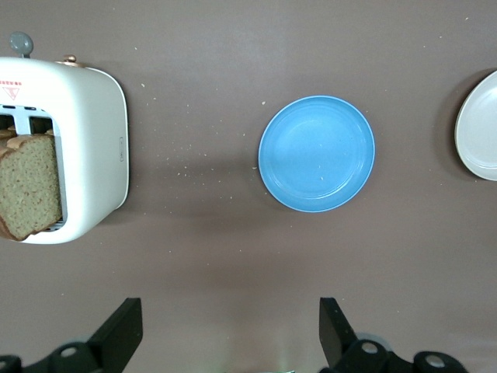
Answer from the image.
To get the toaster farther from the gripper, should someone slide it right or left in the camera image? left
Would swinging the camera left bring the toaster closer to the middle of the image? yes
